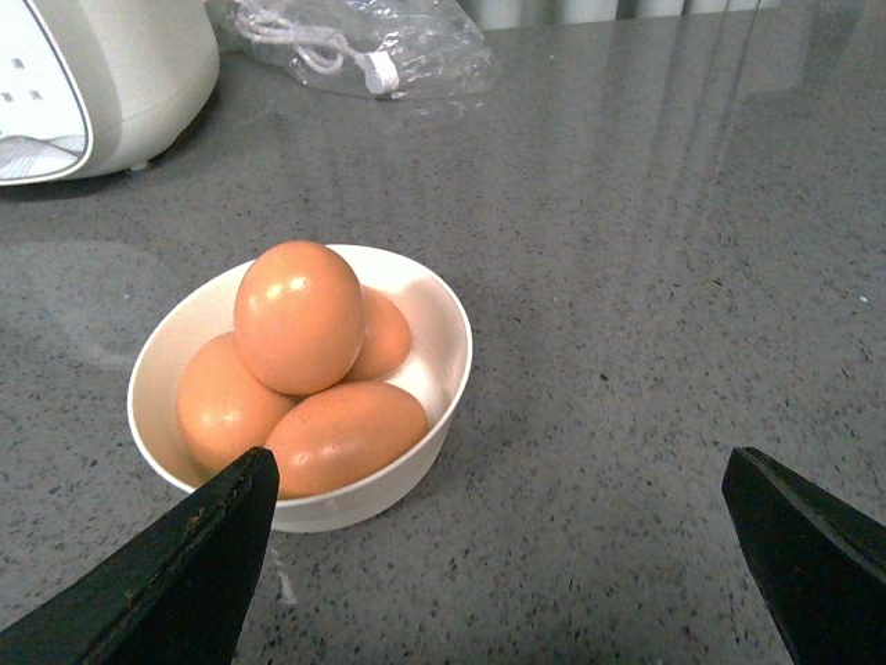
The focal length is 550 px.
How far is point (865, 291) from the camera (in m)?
0.26
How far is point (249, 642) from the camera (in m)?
0.17
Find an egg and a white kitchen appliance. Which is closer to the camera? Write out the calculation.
Egg: pixel (299, 311), depth ≈ 16.1 cm
White kitchen appliance: pixel (105, 79), depth ≈ 30.6 cm
Depths: 16.1 < 30.6
Closer to the camera: egg
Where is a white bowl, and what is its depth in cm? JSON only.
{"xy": [435, 370], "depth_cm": 21.9}
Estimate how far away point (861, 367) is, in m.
0.23
